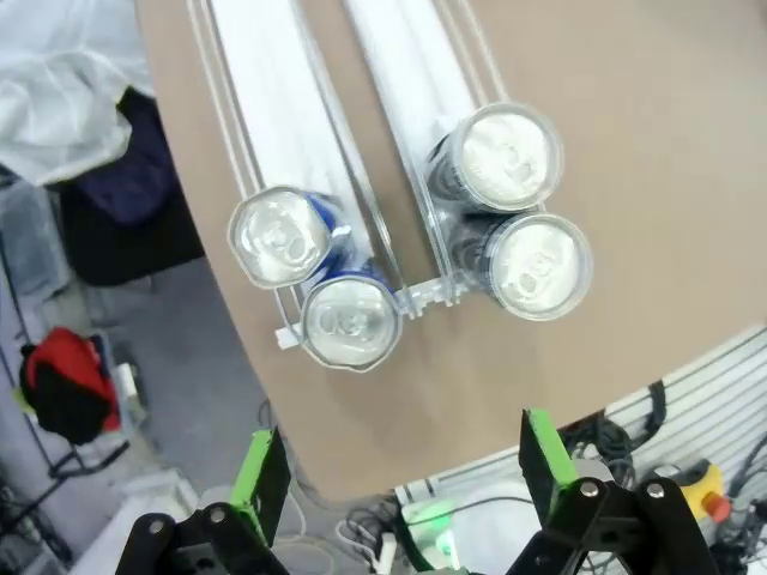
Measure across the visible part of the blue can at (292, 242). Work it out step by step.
Real size ≈ 4.9 cm
Edges: (266, 189), (310, 277)
Size in the image = √((310 - 266)² + (277 - 189)²) = 98 px
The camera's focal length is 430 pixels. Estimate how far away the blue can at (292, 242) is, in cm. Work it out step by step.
Distance = focal length · real size / size in the image = 430 · 4.9 / 98 = 21.5 cm
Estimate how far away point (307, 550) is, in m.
1.434
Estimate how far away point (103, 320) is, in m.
1.282
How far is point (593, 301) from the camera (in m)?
0.366
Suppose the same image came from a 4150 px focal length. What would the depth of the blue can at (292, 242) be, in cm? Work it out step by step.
Distance = focal length · real size / size in the image = 4150 · 4.9 / 98 = 207.5 cm
